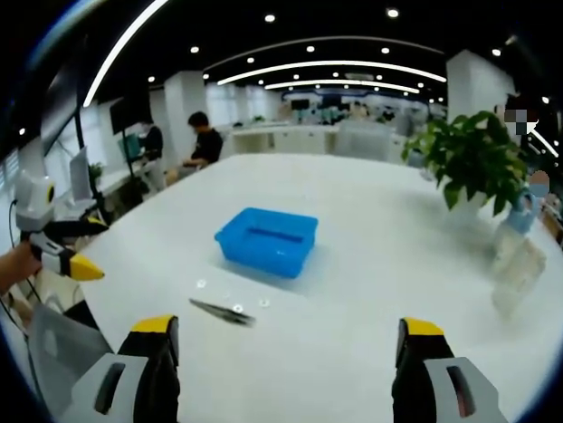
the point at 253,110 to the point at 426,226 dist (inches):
232.0
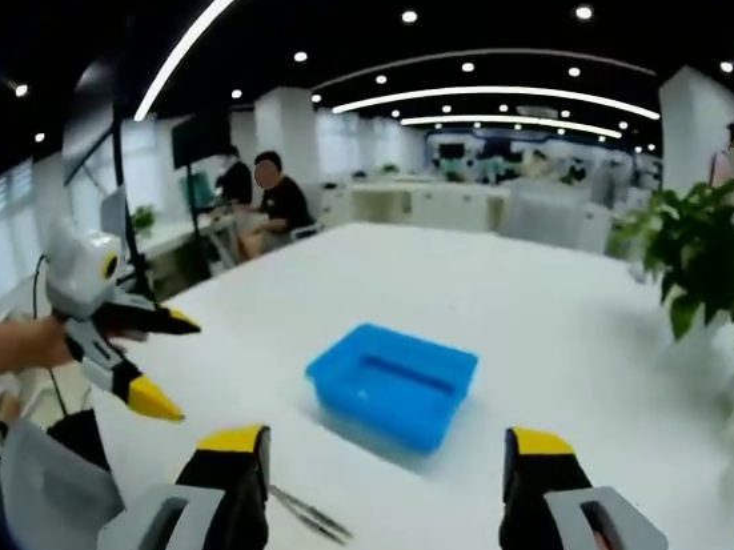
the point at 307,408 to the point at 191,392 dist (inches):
7.6
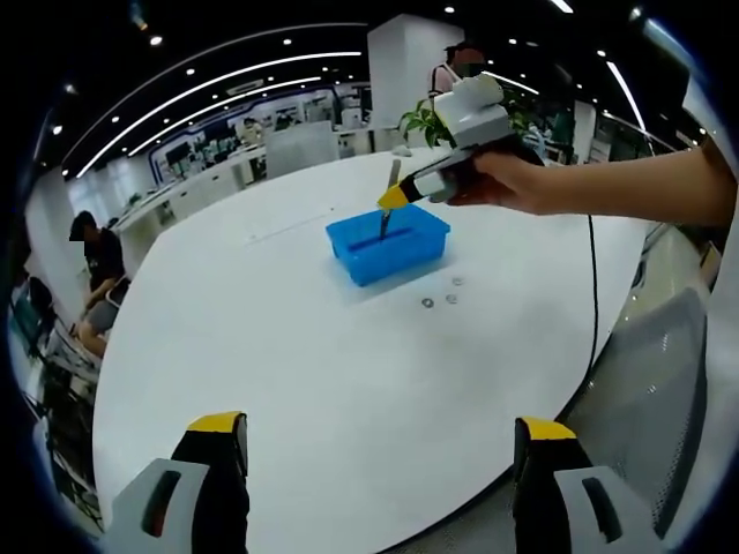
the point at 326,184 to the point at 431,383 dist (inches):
28.0
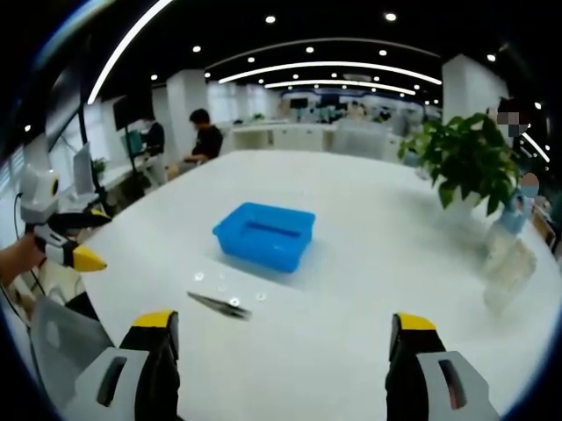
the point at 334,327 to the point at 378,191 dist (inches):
19.2
